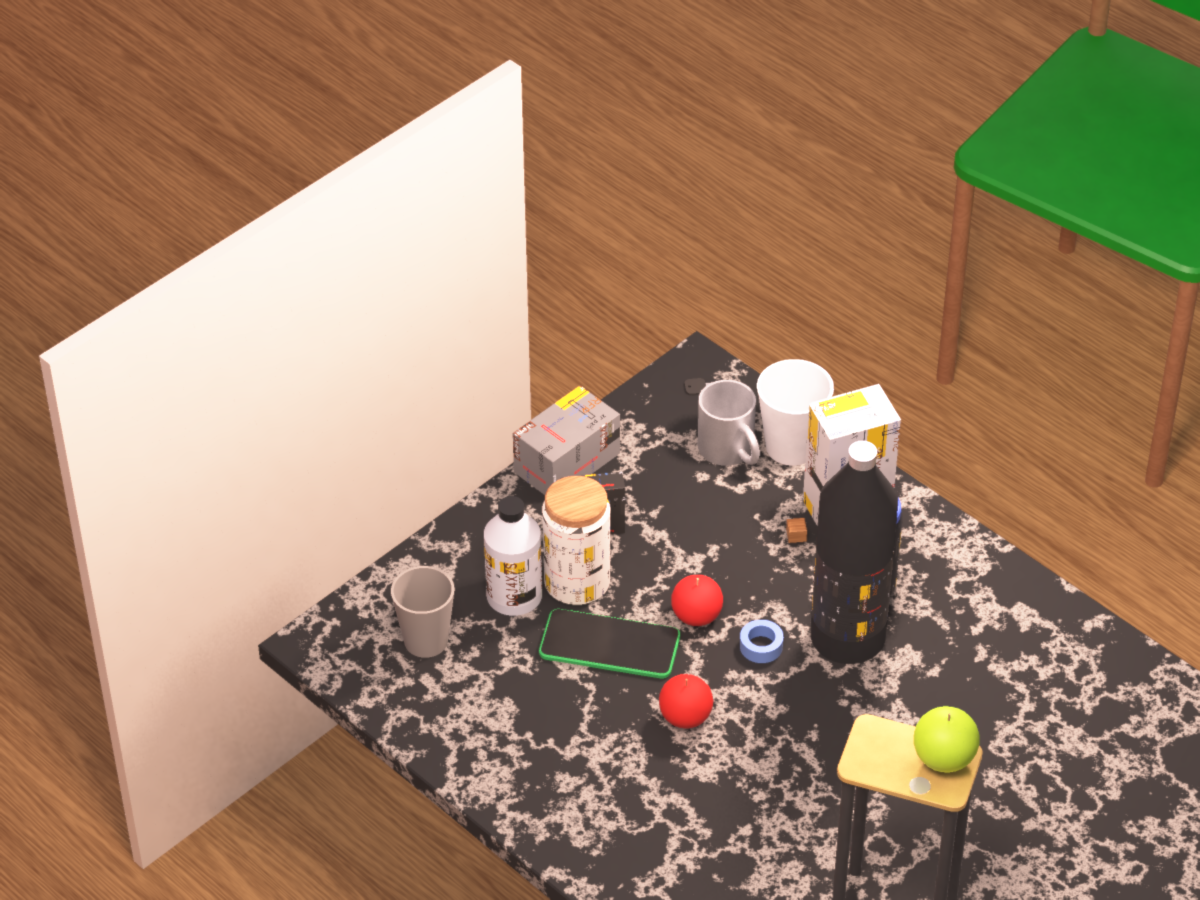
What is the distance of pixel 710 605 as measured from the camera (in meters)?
3.637

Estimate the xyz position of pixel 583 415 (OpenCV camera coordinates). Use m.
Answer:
(-0.020, -0.042, 3.813)

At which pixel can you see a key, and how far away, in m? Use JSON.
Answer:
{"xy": [695, 386], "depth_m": 3.941}

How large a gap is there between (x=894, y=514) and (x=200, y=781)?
1.291m

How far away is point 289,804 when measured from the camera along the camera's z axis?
14.529ft

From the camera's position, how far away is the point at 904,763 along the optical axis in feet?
10.501

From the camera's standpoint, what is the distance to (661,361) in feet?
13.048

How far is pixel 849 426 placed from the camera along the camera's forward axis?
144.11 inches

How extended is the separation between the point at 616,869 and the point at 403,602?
42.4 cm

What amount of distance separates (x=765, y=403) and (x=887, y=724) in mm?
649

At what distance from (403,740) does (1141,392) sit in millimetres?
1843

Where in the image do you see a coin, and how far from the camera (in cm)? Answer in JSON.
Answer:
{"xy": [919, 785], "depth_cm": 317.9}

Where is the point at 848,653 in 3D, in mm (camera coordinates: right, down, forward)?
(287, 235, 3618)

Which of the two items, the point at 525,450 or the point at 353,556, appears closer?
the point at 525,450

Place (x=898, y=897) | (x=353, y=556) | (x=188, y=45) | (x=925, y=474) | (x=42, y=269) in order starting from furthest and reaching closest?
(x=188, y=45) > (x=42, y=269) > (x=925, y=474) > (x=353, y=556) > (x=898, y=897)

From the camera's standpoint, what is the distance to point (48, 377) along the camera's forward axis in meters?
3.664

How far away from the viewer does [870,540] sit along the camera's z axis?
3479 mm

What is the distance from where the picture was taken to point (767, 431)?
3.824 meters

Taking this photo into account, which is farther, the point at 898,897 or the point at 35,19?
the point at 35,19
